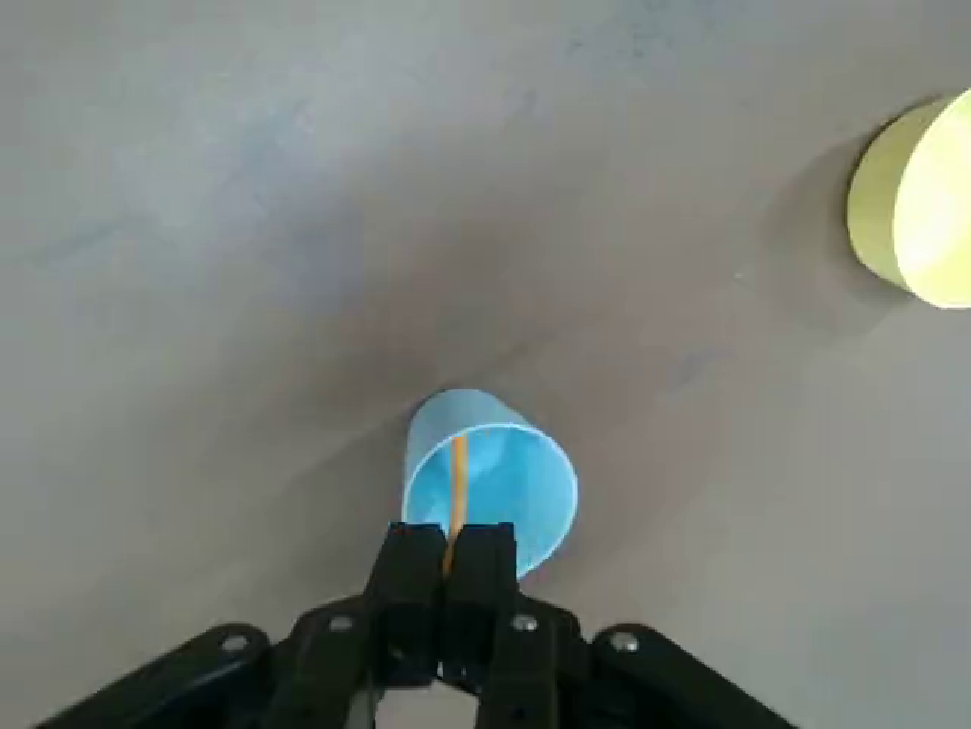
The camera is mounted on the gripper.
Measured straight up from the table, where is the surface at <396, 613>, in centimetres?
20.2 cm
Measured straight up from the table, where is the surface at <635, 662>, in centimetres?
22.6 cm
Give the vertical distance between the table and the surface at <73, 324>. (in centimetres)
0.0 cm
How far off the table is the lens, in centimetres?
29.4 cm
